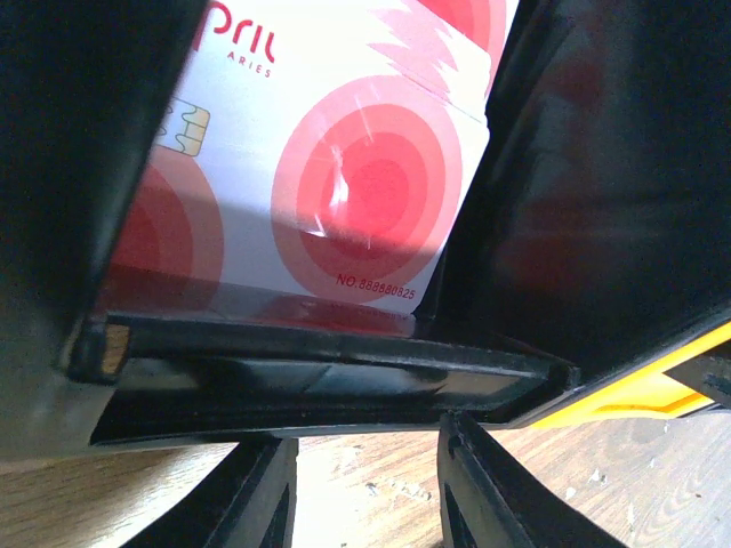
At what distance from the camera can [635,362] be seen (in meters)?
0.098

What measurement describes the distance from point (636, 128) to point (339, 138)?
0.072 m

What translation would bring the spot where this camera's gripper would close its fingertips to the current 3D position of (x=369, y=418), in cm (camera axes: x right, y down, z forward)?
(0.0, -0.8, -1.0)

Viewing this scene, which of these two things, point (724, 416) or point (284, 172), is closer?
point (284, 172)

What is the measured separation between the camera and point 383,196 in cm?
10.8

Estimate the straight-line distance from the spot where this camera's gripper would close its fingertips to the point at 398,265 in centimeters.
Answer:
4.5

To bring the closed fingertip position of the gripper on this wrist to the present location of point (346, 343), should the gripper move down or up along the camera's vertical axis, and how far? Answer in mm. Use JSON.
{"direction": "up", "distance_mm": 24}

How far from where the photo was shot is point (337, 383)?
73 mm

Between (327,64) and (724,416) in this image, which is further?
(724,416)

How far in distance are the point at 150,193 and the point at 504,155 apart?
104 millimetres

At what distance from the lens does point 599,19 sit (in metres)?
0.122

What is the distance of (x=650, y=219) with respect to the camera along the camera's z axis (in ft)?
0.326

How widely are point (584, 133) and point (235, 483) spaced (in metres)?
0.116

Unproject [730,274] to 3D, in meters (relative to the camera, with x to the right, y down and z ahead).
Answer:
(0.071, -0.001, 0.085)

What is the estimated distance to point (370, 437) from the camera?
129mm

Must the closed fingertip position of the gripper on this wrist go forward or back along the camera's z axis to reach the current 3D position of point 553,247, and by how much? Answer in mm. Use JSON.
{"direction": "forward", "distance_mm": 24}

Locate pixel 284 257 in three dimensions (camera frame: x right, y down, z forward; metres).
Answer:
(-0.017, -0.005, 0.099)

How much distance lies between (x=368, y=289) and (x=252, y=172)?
0.142 feet

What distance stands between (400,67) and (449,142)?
23 millimetres

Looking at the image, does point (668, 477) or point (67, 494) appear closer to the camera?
point (67, 494)

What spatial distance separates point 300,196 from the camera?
9.6 centimetres

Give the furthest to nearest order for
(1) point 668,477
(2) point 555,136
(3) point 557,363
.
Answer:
(1) point 668,477, (2) point 555,136, (3) point 557,363

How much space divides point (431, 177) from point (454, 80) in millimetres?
25

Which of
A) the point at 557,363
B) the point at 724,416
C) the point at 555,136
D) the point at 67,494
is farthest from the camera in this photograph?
the point at 724,416

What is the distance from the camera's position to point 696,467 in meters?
0.326

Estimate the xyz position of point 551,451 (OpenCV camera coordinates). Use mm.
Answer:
(82, 75, 194)

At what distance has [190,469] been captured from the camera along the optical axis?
0.320 feet
